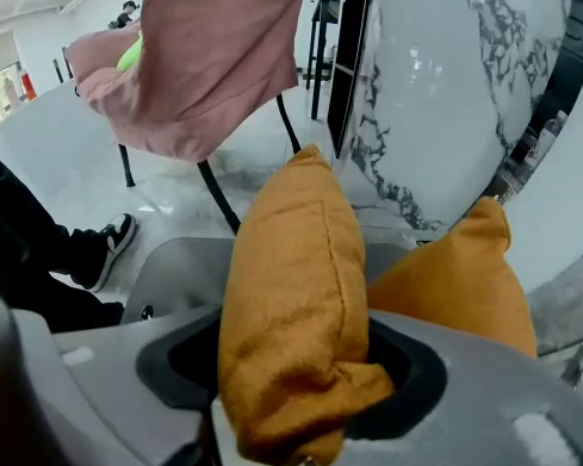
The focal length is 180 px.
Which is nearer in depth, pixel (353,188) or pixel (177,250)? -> pixel (177,250)
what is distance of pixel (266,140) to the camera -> 32.4 inches
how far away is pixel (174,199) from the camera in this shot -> 22.7 inches
